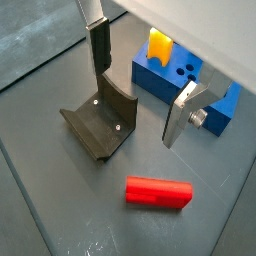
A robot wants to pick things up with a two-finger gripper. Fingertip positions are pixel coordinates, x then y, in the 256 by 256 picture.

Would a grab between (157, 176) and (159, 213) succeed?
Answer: Yes

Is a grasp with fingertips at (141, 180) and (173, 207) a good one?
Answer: No

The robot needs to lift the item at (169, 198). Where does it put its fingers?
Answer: [[155, 176], [156, 211]]

